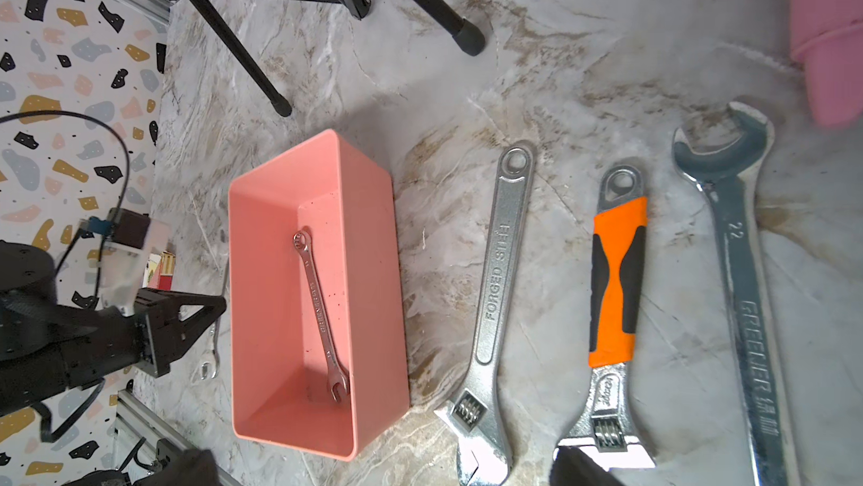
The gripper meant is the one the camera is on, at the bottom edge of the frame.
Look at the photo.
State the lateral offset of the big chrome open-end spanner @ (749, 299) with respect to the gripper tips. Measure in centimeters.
19.7 cm right

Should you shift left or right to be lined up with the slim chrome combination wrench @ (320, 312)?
Left

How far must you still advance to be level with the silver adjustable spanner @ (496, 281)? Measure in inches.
Approximately 7.0 in

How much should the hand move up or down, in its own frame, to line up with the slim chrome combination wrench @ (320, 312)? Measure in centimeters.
12.9 cm down

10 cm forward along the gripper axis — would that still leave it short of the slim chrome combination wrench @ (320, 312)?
Yes

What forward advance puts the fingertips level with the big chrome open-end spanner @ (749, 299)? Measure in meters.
Approximately 0.105 m

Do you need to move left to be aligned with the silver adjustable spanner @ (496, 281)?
No

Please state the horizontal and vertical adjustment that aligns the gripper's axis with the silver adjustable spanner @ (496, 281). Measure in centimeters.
8.3 cm right, 4.7 cm down

